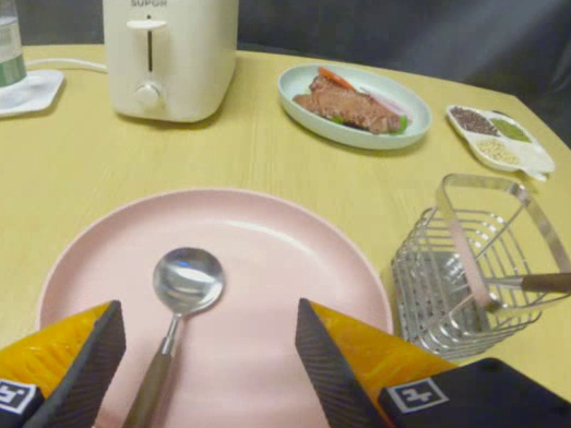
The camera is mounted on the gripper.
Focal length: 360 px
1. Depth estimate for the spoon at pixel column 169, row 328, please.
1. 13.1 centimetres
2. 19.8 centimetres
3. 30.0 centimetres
2.
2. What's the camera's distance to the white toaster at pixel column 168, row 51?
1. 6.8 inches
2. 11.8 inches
2.
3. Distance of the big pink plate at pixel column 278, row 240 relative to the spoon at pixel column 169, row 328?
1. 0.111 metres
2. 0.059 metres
1.
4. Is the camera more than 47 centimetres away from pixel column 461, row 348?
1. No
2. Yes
1.
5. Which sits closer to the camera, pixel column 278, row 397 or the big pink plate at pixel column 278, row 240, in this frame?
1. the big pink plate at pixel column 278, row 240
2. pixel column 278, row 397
2.
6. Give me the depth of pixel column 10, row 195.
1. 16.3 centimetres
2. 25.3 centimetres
2.
